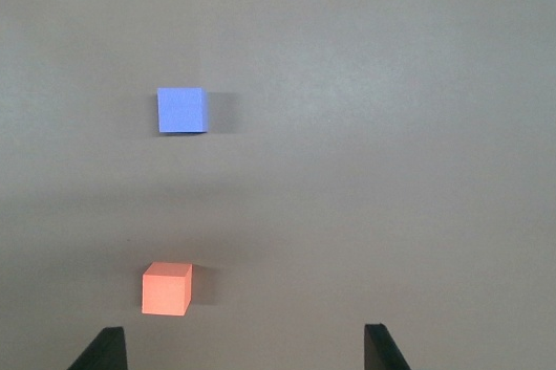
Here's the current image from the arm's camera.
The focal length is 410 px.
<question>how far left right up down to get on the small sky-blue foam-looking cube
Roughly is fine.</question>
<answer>4 inches to the left / 5 inches up</answer>
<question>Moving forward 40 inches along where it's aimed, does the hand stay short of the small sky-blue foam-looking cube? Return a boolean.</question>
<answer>false</answer>
